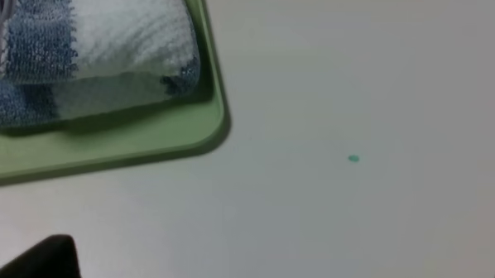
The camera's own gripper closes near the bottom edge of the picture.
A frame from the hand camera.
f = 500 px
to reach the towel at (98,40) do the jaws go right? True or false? false
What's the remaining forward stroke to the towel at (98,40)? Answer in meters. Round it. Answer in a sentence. Moving straight along its axis, the tool tip reaches the level of the towel at (98,40) after 0.23 m.
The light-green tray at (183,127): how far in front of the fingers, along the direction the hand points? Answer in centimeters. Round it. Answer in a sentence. In the gripper's forward direction, the gap from the tips to the light-green tray at (183,127) measures 27 cm.
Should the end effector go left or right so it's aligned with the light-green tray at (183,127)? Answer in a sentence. To bring the tool in line with the light-green tray at (183,127), nudge it left.
